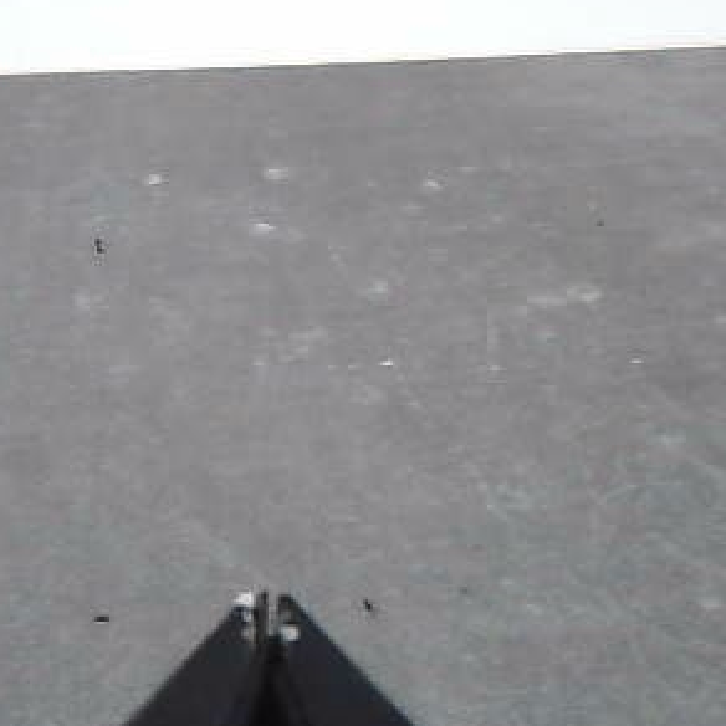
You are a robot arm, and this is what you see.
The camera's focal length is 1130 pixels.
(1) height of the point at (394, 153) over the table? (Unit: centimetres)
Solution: 0.0 cm.
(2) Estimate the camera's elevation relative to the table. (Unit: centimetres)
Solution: 21.5 cm.
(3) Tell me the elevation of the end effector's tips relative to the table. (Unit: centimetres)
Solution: 12.1 cm.
